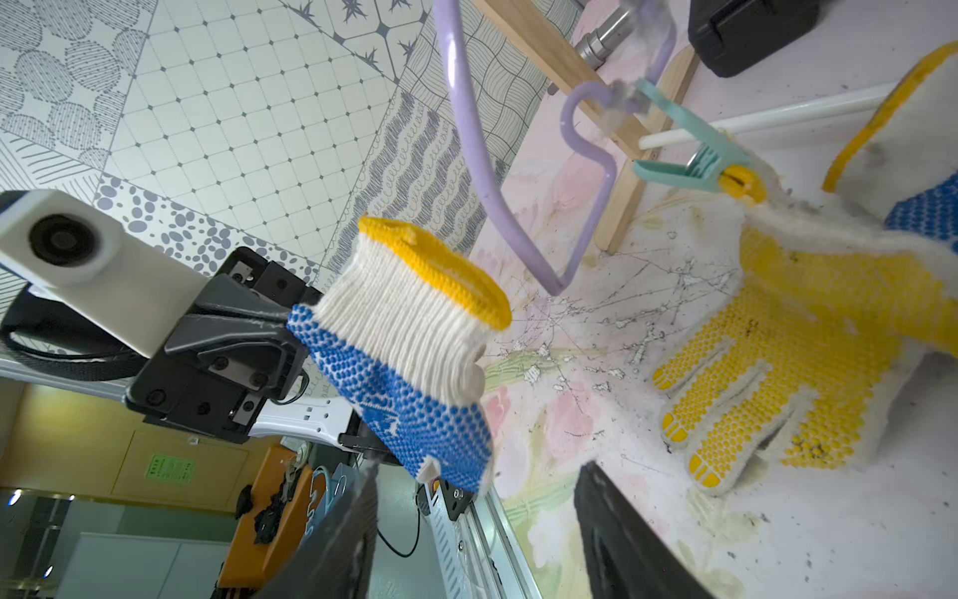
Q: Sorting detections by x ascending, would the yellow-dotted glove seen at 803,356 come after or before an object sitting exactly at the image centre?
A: after
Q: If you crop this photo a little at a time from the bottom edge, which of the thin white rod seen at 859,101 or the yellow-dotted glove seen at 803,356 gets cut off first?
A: the yellow-dotted glove
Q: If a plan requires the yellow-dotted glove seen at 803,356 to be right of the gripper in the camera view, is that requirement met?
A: yes
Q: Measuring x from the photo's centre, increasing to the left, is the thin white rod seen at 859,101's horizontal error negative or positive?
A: negative
